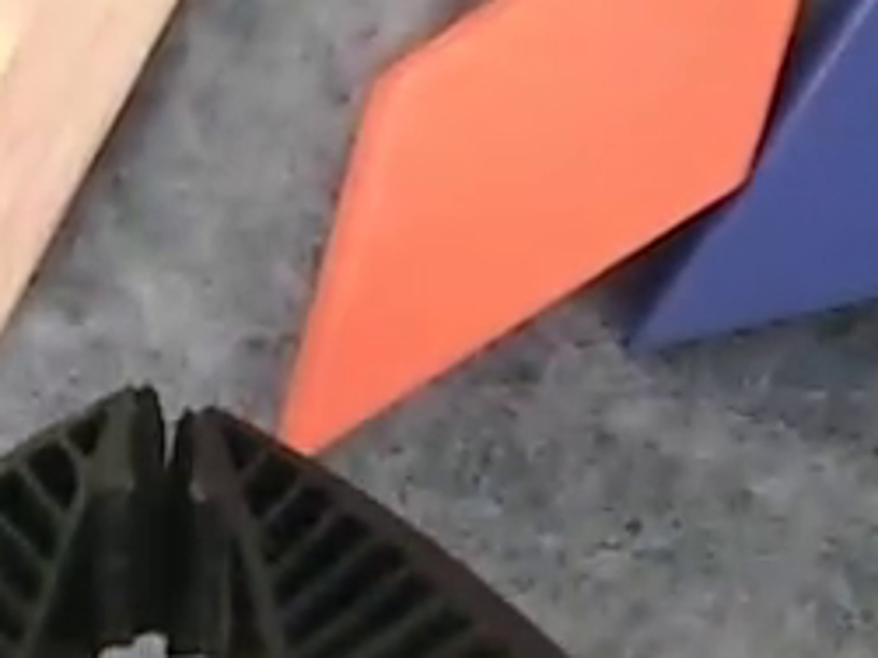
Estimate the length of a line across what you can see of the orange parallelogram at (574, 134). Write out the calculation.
Physical span ≈ 2.7 cm
Edges: (491, 0), (644, 246)
Span in the image = √((644 − 491)² + (246 − 0)²) = 290 px
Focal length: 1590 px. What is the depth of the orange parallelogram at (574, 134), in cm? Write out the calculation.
Depth = focal length × physical span ÷ span in the image = 1590 × 2.7 ÷ 290 = 14.8 cm
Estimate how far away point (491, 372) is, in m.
0.154
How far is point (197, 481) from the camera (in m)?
0.116
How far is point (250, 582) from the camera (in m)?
0.105
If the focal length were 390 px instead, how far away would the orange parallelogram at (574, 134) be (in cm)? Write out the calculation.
Depth = focal length × physical span ÷ span in the image = 390 × 2.7 ÷ 290 = 3.6 cm
